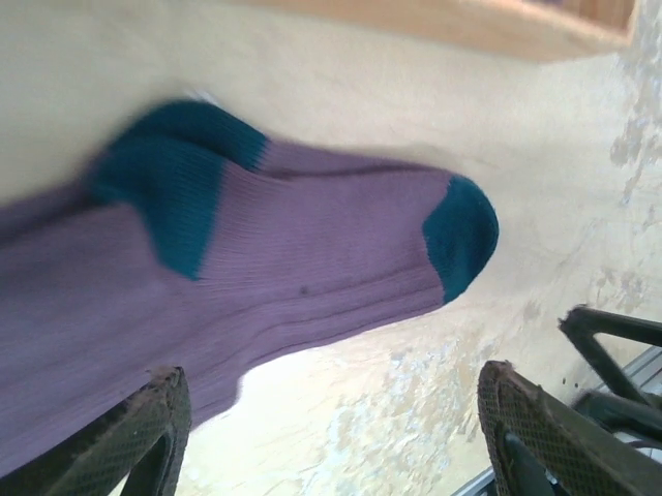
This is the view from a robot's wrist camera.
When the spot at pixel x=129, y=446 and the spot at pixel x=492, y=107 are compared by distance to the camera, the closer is the spot at pixel x=129, y=446.
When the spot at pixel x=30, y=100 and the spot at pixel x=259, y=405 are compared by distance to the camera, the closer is the spot at pixel x=30, y=100.
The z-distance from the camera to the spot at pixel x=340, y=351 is 0.202 metres.
